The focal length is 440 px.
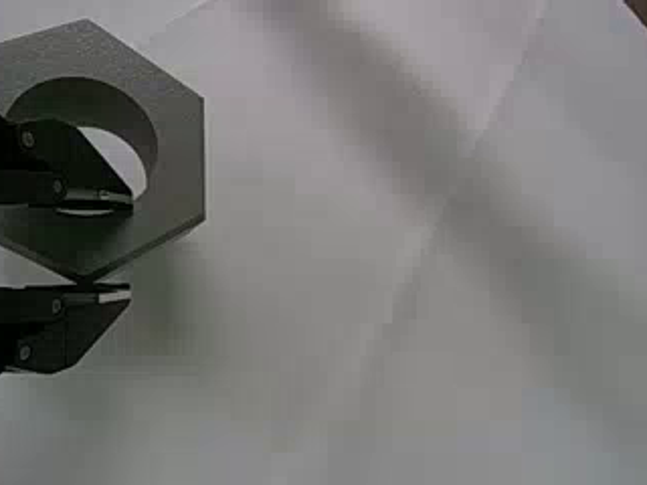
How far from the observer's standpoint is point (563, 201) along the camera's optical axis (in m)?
0.495

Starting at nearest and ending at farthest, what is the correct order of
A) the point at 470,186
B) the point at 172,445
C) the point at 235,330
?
the point at 172,445, the point at 235,330, the point at 470,186

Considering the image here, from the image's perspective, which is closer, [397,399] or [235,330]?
[235,330]

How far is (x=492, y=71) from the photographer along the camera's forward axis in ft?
1.763

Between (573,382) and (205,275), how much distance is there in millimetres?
330

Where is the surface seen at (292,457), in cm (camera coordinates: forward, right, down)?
(24.7, -1.8, 12.3)

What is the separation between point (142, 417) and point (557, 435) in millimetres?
315

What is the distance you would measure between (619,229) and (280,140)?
43.1 cm

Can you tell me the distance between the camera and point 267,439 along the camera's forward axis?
0.245 m

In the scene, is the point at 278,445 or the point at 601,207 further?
the point at 601,207

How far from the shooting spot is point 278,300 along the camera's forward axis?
28.5cm

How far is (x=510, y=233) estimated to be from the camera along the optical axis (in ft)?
1.405

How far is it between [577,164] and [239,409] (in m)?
0.501

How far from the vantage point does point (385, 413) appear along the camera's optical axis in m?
0.287

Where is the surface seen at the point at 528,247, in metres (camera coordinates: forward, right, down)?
(0.433, 0.199, 0.005)

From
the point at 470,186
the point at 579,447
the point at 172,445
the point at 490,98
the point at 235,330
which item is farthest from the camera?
the point at 490,98

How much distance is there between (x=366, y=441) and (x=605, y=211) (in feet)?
1.417

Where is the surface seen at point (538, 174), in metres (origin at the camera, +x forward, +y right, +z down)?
(0.494, 0.238, -0.075)

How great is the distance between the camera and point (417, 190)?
0.392 metres

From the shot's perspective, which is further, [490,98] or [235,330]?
[490,98]

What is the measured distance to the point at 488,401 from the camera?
332 mm

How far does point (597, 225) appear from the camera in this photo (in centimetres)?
50.6

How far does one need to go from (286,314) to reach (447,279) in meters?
0.151
